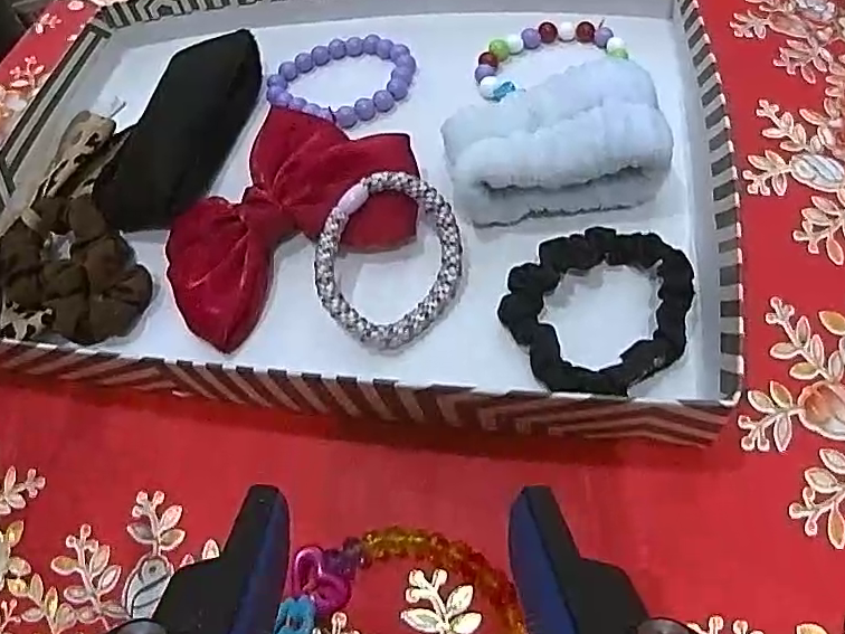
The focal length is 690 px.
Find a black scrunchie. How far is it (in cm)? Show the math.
Position in the image: (601, 247)
Edges: (500, 301), (684, 319)
Apparent size = √((684 − 500)² + (319 − 301)²) = 185 px
Actual size ≈ 6.2 cm
Distance = focal length × actual size / apparent size = 690 × 6.2 / 185 = 23.1 cm
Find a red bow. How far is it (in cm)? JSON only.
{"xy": [303, 161], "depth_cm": 26.6}
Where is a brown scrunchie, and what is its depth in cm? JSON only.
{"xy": [86, 292], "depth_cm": 26.6}
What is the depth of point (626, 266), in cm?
23.6
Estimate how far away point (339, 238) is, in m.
0.254
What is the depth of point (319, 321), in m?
0.254
